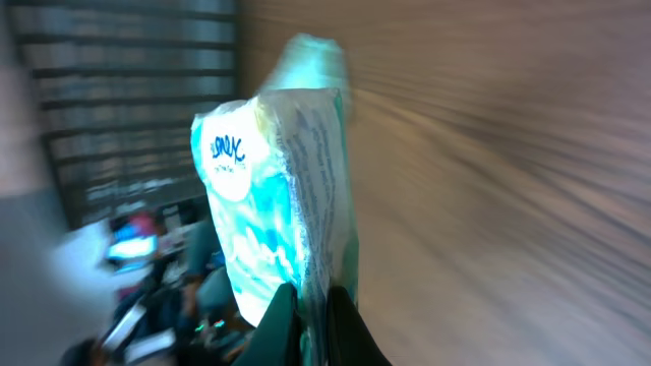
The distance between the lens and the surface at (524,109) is 0.159 metres.
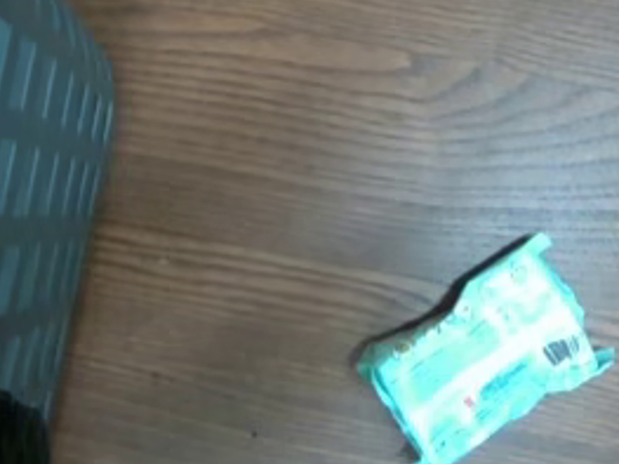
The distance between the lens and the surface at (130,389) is 0.427 metres.
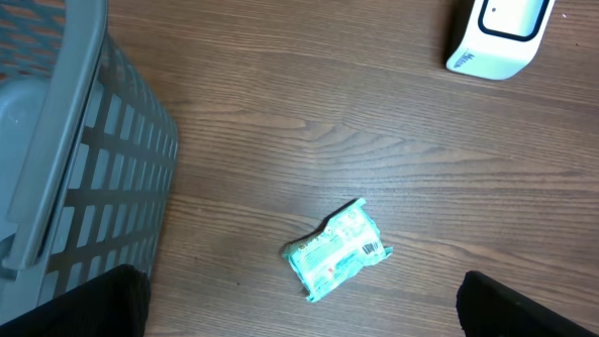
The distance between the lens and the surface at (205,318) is 0.400 metres.
